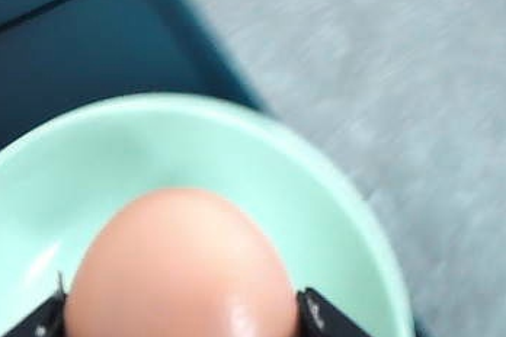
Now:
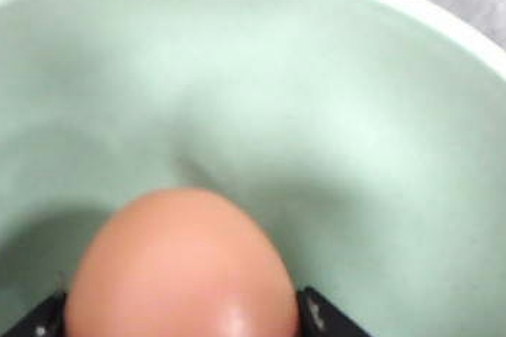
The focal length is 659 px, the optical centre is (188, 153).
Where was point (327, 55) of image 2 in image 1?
[235, 158]
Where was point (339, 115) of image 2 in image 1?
[242, 191]
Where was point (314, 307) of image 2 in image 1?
on the gripper
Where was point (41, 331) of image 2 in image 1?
on the gripper
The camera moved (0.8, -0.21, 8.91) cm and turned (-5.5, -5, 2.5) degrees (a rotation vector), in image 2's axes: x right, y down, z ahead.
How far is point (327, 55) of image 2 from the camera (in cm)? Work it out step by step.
Same point in image 1: (235, 158)
Lens distortion: small
Corrected for the turn = (235, 158) rotated by (5.5, 5, -2.5) degrees = (292, 91)
Parallax in y = 91 - 55 = 36 px
Pixels from centre = 91 - 153 = -62 px
Depth = (focal length * move down - pixels from centre * move ahead) / parallax = (659 * (-0.21) - (-62) * 8.91) / 36 = (-138.39 - (-552.42)) / 36 = 414.03 / 36 = 11.5 cm
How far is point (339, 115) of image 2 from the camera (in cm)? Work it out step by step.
Same point in image 1: (242, 191)
Lens distortion: small
Corrected for the turn = (242, 191) rotated by (5.5, 5, -2.5) degrees = (301, 124)
Parallax in x = 301 - 339 = -38 px
Pixels from centre = 301 - 188 = 113 px
Depth = (focal length * move right - pixels from centre * move ahead) / parallax = (659 * 0.8 - 113 * 8.91) / (-38) = (527.2 - 1006.83) / (-38) = -479.63 / (-38) = 12.6 cm
